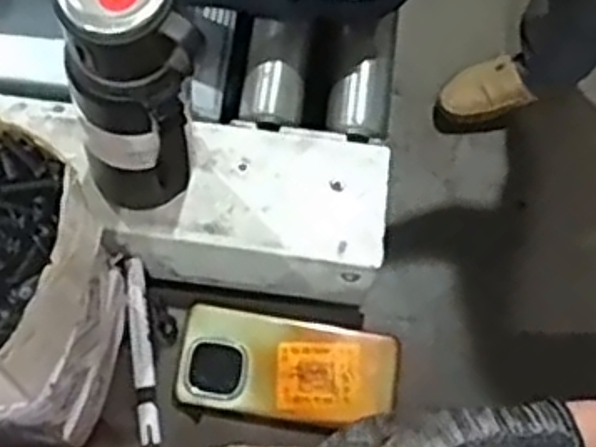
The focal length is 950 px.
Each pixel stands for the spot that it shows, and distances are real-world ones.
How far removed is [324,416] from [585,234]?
1027mm

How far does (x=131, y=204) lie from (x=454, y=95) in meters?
0.952

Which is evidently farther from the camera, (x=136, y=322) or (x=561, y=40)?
(x=561, y=40)

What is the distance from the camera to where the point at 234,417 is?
0.714 m

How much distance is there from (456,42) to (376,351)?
1143mm

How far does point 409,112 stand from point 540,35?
0.237 metres

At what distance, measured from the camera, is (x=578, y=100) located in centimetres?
161.0

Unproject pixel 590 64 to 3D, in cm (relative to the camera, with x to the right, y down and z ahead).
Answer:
(47.8, -26.3, 158.4)

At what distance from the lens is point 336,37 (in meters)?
0.779

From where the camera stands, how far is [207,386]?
0.711m

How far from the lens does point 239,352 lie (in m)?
0.727

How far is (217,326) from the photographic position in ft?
2.411

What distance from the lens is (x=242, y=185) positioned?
28.35 inches

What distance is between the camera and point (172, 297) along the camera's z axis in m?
0.742

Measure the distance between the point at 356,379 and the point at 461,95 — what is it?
0.913 metres

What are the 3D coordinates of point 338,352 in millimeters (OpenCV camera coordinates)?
(30, 98, 731)

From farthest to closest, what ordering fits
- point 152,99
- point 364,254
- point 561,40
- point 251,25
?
1. point 561,40
2. point 251,25
3. point 364,254
4. point 152,99

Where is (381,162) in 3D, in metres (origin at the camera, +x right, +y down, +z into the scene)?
(0.064, -0.047, 0.733)

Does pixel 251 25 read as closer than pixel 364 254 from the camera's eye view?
No

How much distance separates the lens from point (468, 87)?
1544 millimetres

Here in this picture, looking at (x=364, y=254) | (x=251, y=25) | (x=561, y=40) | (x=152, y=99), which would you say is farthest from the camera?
(x=561, y=40)

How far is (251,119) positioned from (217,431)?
241 mm

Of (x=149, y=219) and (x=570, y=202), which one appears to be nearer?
(x=149, y=219)
